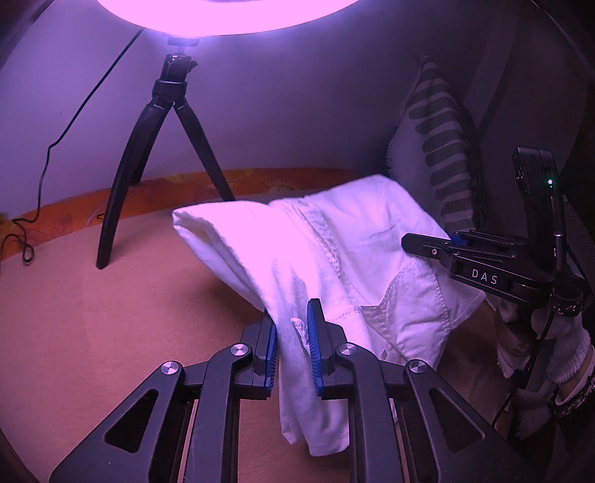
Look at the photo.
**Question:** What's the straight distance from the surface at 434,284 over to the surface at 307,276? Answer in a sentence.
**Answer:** The distance separating the surface at 434,284 and the surface at 307,276 is roughly 0.124 m.

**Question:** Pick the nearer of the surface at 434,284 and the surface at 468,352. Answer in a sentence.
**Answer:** The surface at 434,284 and the surface at 468,352 differ in depth, and the closer of them is the surface at 434,284.

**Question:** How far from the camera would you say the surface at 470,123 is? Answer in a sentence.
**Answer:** Measured from the camera, the surface at 470,123 is 0.538 m away.

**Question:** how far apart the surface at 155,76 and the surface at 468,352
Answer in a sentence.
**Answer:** The straight-line distance between the surface at 155,76 and the surface at 468,352 is 0.529 m.

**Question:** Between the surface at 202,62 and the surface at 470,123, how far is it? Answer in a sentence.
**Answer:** Measured in 3D, the distance from the surface at 470,123 to the surface at 202,62 is 0.842 m.

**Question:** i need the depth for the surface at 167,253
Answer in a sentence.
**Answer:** From where the picture was taken, the surface at 167,253 is about 0.203 m away.

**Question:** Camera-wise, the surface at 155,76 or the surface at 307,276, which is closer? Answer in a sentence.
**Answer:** Of the surface at 155,76 and the surface at 307,276, the camera is closer to the surface at 307,276.

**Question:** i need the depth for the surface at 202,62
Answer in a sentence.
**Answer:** In this image, the depth of the surface at 202,62 is roughly 0.202 m.

